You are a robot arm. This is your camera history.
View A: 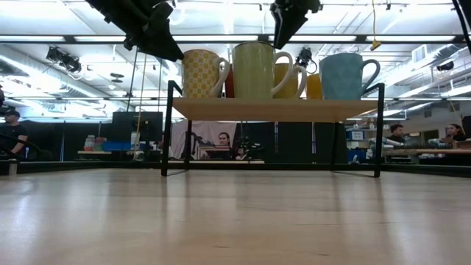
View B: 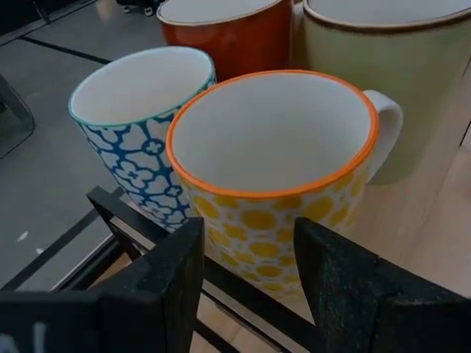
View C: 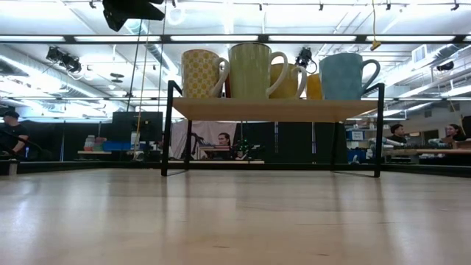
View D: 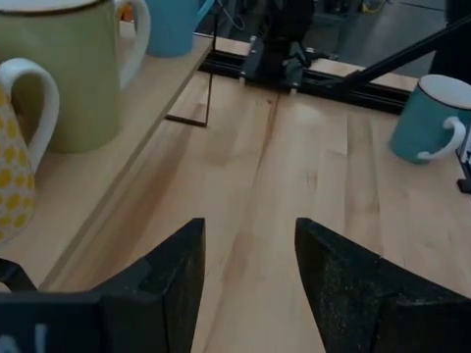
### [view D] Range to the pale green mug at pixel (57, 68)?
approx. 20.5 cm

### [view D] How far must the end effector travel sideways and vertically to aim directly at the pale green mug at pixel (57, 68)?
12.1 cm to the left; 5.4 cm up

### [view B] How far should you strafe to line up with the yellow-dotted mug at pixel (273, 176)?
1.4 cm to the right

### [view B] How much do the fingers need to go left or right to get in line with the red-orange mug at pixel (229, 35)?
0.9 cm to the left

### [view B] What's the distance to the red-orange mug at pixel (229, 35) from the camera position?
approx. 18.7 cm

